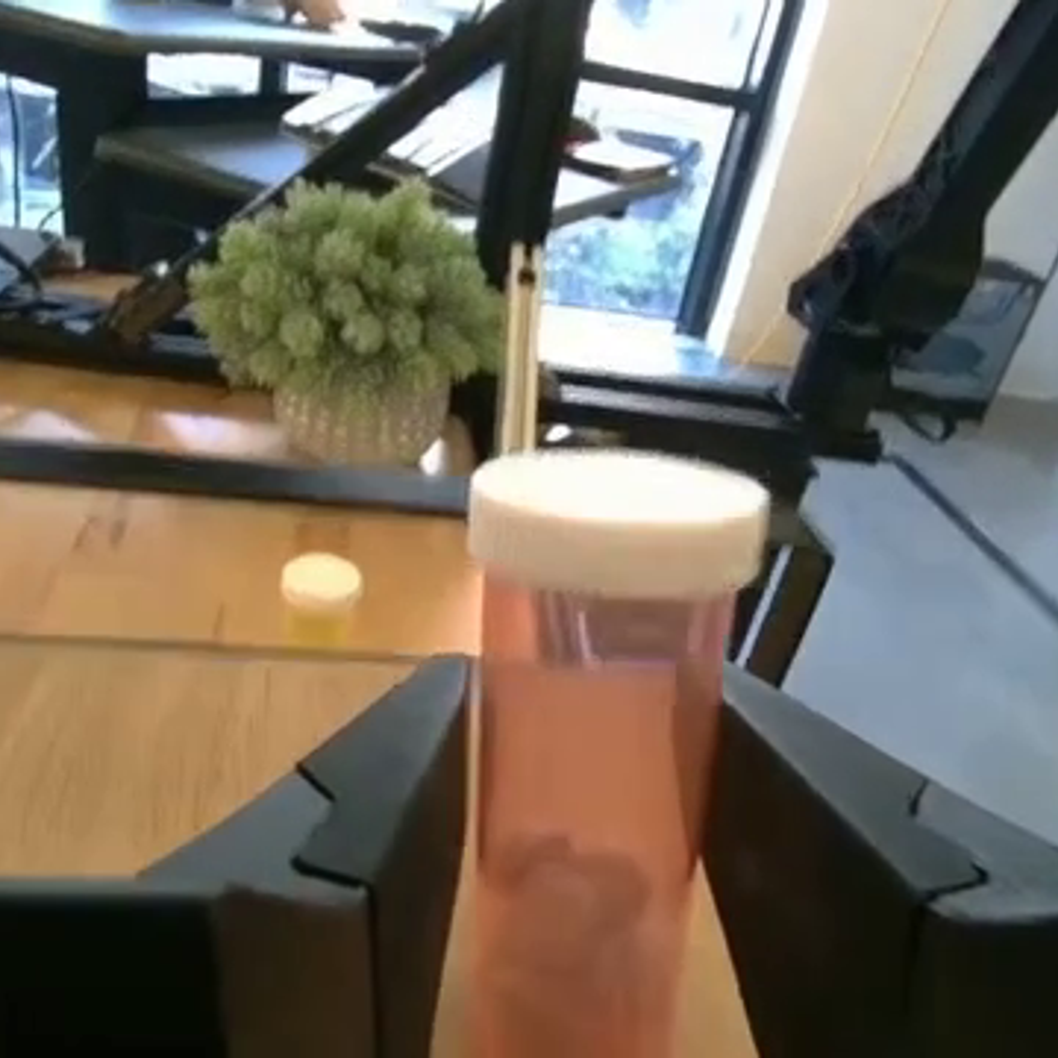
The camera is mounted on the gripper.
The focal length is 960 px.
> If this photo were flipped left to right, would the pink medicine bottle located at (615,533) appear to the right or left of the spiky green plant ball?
Left
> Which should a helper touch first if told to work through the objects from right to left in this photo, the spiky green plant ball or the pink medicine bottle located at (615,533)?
The pink medicine bottle
